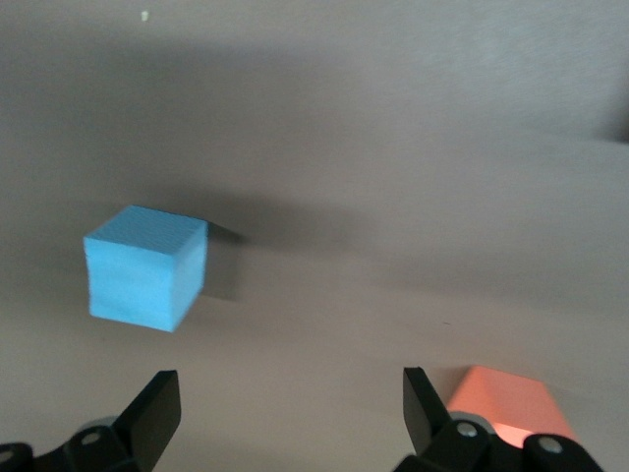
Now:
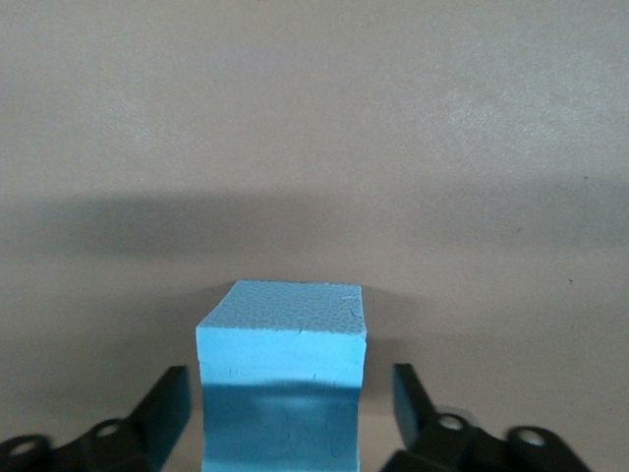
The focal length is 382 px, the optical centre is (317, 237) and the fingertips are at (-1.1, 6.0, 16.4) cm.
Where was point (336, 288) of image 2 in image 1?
[188, 221]
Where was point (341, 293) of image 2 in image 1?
[187, 225]
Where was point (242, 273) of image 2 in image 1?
[135, 197]
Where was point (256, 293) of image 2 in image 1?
[133, 217]
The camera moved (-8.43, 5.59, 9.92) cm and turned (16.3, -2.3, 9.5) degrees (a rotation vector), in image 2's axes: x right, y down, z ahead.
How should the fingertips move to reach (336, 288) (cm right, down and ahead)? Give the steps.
In image 1: (188, 221)
Lens distortion: small
With the camera's turn undone = (188, 221) rotated by (-16.3, 2.3, -9.5) degrees = (209, 352)
Shift in x = 209 - 336 = -127 px
Pixels from centre = 209 - 317 = -108 px
Depth = (focal length * move right - pixels from centre * move ahead) / shift = (382 * (-8.43) - (-108) * 9.92) / (-127) = (-3220.26 - (-1071.36)) / (-127) = -2148.9 / (-127) = 16.9 cm
Right of the camera = (x - centre x) * depth / focal length = (336 - 317) * 16.9 / 382 = 0.8 cm
Down from the camera = (y - centre y) * depth / focal length = (288 - 237) * 16.9 / 382 = 2.3 cm
From the fingertips = (right, down, depth) - fingertips = (0.8, 2.3, 16.9) - (-1.1, 6.0, 16.4) = (1.9, -3.7, 0.5) cm
Between the fingers? no
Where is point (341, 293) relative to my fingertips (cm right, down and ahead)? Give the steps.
In image 1: (187, 225)
Lens distortion: small
With the camera's turn undone = (187, 225) rotated by (-16.3, 2.3, -9.5) degrees = (208, 356)
Shift in x = 208 - 341 = -133 px
Pixels from centre = 208 - 317 = -109 px
Depth = (focal length * move right - pixels from centre * move ahead) / shift = (382 * (-8.43) - (-109) * 9.92) / (-133) = (-3220.26 - (-1081.28)) / (-133) = -2138.98 / (-133) = 16.1 cm
Right of the camera = (x - centre x) * depth / focal length = (341 - 317) * 16.1 / 382 = 1.0 cm
Down from the camera = (y - centre y) * depth / focal length = (293 - 237) * 16.1 / 382 = 2.4 cm
From the fingertips = (right, down, depth) - fingertips = (1.0, 2.4, 16.1) - (-1.1, 6.0, 16.4) = (2.1, -3.6, -0.3) cm
Between the fingers? no
